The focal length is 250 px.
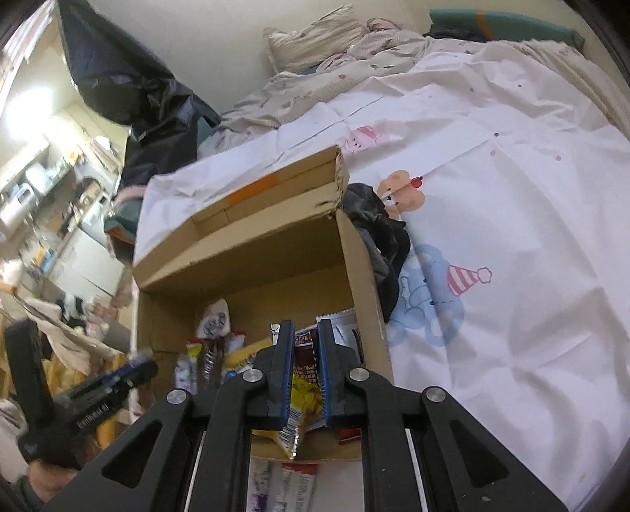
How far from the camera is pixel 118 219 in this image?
47.6 cm

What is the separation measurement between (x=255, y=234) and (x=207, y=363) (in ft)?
0.569

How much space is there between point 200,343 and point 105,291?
8.444 feet

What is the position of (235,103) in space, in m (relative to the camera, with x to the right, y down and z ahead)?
(-0.482, -0.958, 1.284)

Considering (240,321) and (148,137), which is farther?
(148,137)

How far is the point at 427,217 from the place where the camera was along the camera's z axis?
0.981ft

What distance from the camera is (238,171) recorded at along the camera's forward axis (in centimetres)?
62.6

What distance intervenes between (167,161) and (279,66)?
0.976 meters

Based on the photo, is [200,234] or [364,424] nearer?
[364,424]

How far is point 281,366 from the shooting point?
3.33 inches

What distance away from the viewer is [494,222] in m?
0.232

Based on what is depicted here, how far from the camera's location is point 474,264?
0.230 m

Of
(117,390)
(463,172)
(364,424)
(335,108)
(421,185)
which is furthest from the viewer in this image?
(335,108)

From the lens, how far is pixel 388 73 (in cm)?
62.2

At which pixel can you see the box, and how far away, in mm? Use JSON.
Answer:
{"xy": [251, 254], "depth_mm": 232}

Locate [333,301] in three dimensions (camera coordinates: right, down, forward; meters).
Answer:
(0.020, 0.049, 0.268)

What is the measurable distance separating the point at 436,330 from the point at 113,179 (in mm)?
3427

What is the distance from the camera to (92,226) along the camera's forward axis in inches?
74.71
